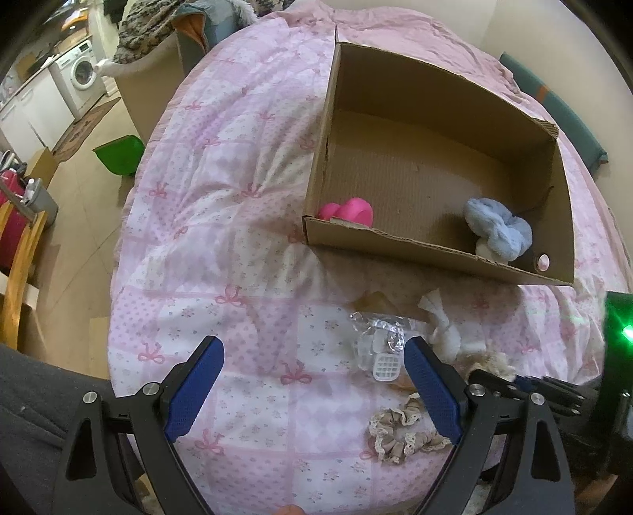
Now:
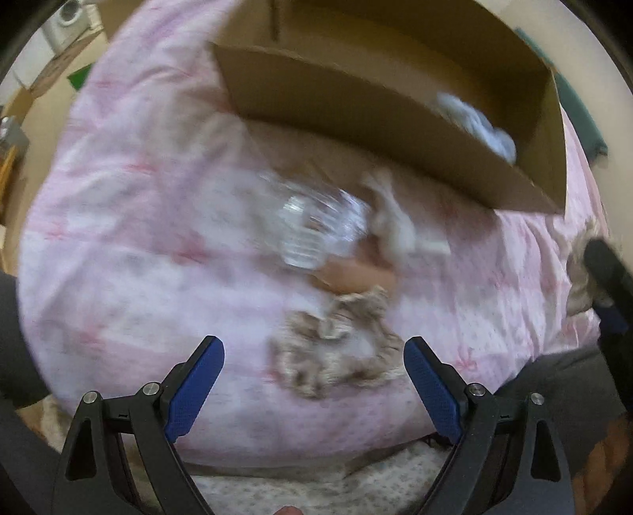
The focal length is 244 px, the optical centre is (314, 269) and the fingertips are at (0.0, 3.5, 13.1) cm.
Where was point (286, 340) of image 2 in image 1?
[378, 430]
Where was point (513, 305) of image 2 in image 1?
[536, 364]
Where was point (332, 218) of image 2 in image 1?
[402, 342]
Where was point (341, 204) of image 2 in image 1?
[407, 328]
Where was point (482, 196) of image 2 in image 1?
[506, 280]
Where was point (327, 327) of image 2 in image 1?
[405, 417]
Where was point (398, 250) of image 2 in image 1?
[449, 355]
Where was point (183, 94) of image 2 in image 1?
[255, 226]
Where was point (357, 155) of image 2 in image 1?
[409, 276]
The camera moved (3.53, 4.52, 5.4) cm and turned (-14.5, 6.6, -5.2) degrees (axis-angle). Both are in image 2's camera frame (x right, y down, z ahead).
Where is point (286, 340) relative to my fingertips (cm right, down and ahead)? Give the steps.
In image 1: (378, 430)
Lens distortion: too large to triangulate
Estimated depth ~ 13.3 cm
Right of the camera = (x - centre x) * depth / focal length = (286 - 314) * 13.3 / 244 = -1.5 cm
Down from the camera = (y - centre y) * depth / focal length = (340 - 269) * 13.3 / 244 = 3.9 cm
Offset = (right, down, depth) - fingertips = (-1.5, 3.9, 13.3) - (0.0, 3.5, 13.1) = (-1.5, 0.4, 0.2) cm
Would closing now pinch that exact spot? yes
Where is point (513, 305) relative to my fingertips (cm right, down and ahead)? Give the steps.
In image 1: (536, 364)
Lens distortion: too large to triangulate
Estimated depth ~ 17.6 cm
Right of the camera ~ 19.3 cm
Down from the camera ~ 3.5 cm
Offset = (right, down, depth) - fingertips = (19.3, 3.5, 17.6) - (0.0, 3.5, 13.1) = (19.3, 0.0, 4.5) cm
Would closing now pinch that exact spot? no
